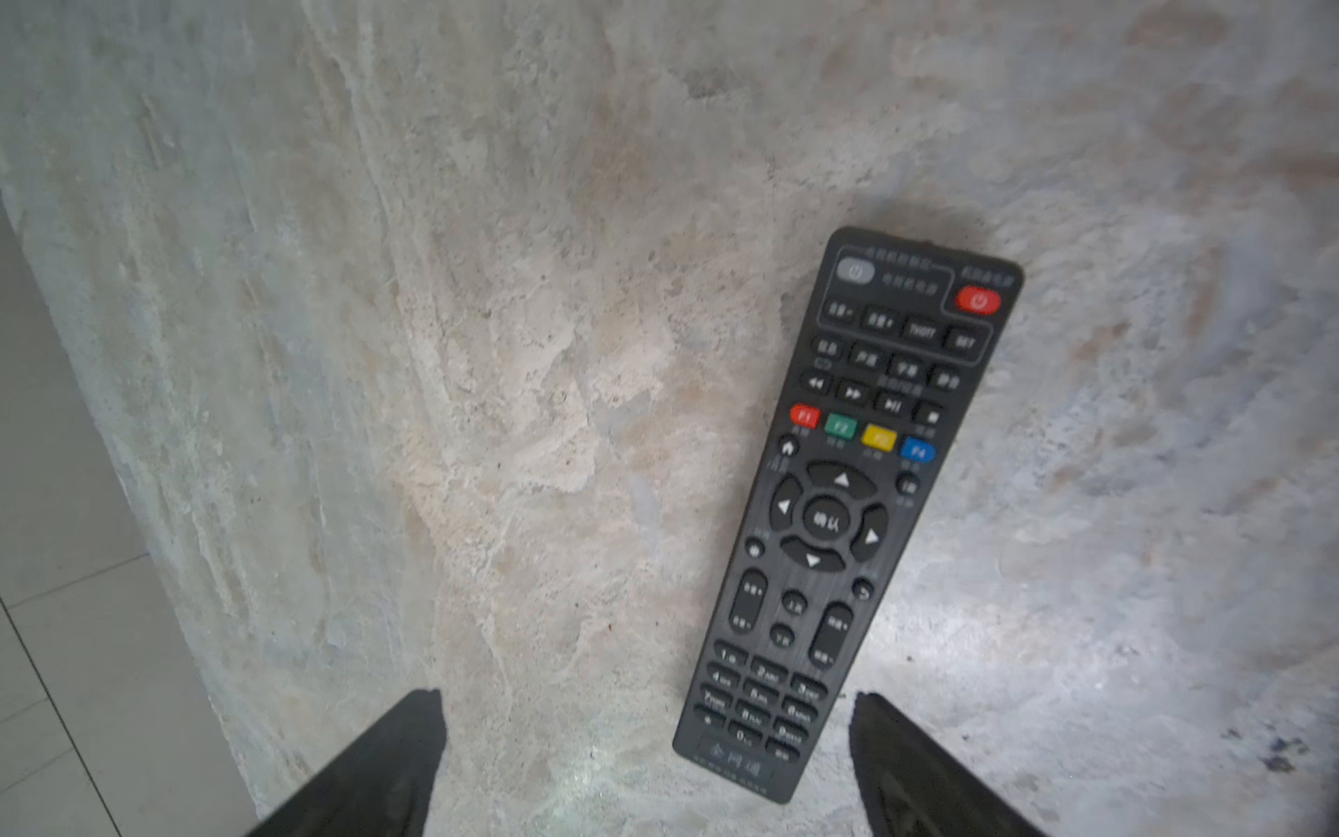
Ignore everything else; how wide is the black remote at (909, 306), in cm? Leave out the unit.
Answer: 4.4
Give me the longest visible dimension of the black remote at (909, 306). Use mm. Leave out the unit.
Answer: 172
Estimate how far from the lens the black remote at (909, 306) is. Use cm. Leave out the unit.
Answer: 11.6
